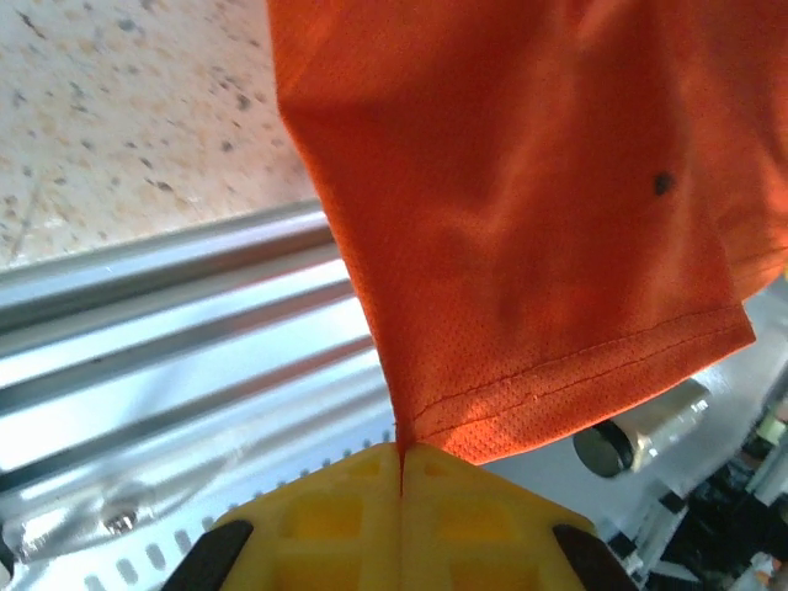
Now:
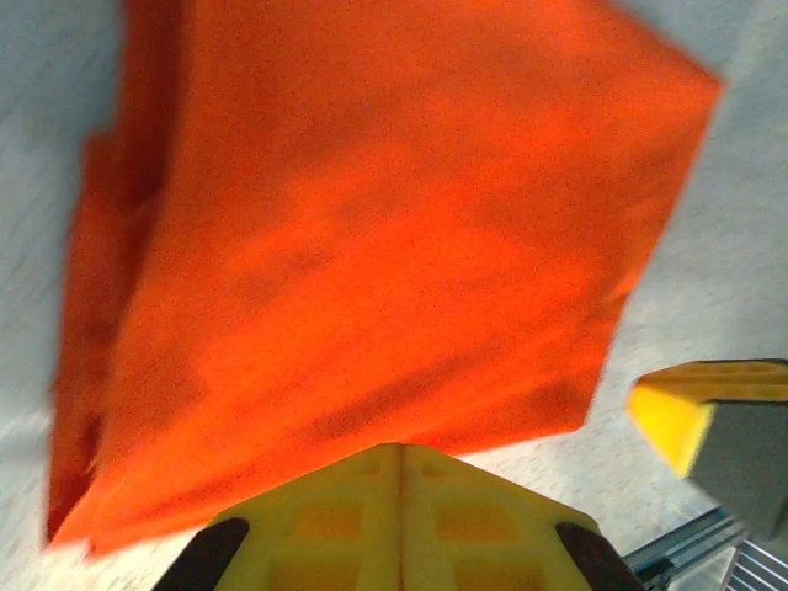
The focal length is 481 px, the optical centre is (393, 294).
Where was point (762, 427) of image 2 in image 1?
out of view
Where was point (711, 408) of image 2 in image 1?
out of view
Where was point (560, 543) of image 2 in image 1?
on the gripper
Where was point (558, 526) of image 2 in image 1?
on the gripper
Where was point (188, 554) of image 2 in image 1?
on the gripper
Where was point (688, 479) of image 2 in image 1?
out of view
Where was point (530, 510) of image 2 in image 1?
on the gripper
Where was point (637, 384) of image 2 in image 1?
out of view
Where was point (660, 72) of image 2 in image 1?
out of view
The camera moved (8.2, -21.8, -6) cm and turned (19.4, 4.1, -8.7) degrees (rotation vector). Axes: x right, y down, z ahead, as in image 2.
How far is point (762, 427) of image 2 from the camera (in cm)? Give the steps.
In image 1: out of view, so can't triangulate
Estimated depth ≈ 17.5 cm
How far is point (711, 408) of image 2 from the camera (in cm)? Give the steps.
In image 1: out of view, so can't triangulate
Estimated depth ≈ 18.3 cm
